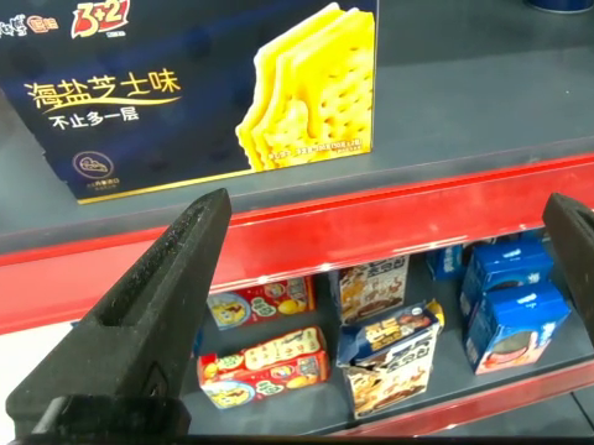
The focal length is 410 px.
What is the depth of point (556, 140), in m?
0.24
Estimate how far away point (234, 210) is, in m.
0.21
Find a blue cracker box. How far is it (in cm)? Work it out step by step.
Location: (521, 313)
Edges: (465, 336), (567, 316)
Apparent size = √((567 − 465)² + (336 − 316)²) = 104 px
True size ≈ 13.0 cm
Depth = focal length × true size / apparent size = 410 × 13.0 / 104 = 51.2 cm
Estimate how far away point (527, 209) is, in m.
0.23
